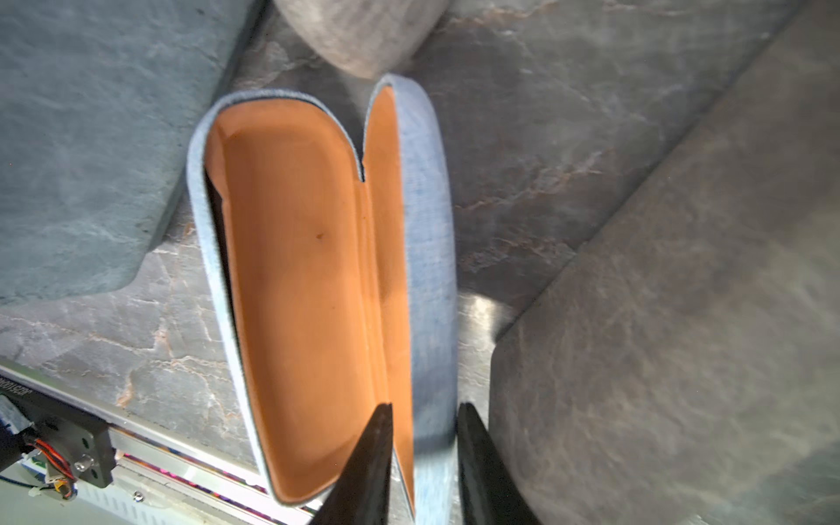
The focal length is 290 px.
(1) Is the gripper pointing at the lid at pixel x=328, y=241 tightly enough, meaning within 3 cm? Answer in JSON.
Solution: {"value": false}
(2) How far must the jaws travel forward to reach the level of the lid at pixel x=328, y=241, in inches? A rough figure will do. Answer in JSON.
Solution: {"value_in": 2}
